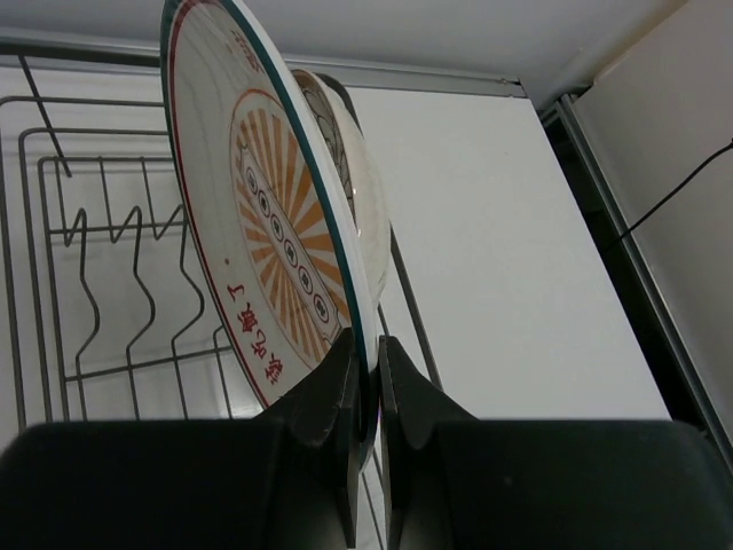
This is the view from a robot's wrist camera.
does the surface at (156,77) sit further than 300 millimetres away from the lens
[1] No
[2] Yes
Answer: [2] Yes
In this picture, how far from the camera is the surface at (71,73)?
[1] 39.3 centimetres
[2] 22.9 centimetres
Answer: [1] 39.3 centimetres
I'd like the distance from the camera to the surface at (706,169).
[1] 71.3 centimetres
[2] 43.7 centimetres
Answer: [1] 71.3 centimetres
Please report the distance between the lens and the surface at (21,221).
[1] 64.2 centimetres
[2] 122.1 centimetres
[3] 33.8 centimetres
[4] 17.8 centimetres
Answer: [3] 33.8 centimetres
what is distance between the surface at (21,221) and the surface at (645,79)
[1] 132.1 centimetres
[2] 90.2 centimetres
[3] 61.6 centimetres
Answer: [2] 90.2 centimetres
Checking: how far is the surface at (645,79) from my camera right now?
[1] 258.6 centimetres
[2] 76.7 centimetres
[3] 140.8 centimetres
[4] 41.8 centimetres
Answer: [2] 76.7 centimetres
